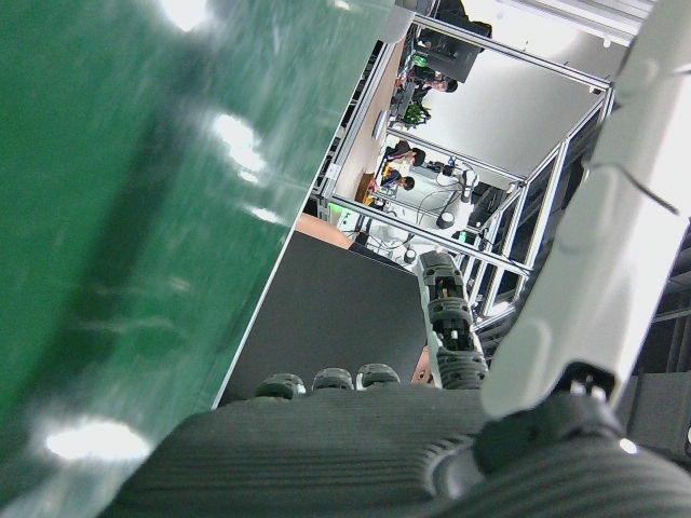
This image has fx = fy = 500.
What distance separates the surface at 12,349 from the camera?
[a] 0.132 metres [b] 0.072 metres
b
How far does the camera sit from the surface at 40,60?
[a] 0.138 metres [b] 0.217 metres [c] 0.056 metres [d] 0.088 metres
c
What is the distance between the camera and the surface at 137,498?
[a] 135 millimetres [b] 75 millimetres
b
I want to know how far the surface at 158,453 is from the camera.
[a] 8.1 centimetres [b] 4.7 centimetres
a
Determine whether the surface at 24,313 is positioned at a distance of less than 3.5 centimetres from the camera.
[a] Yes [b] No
b
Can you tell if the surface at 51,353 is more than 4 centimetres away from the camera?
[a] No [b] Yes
b
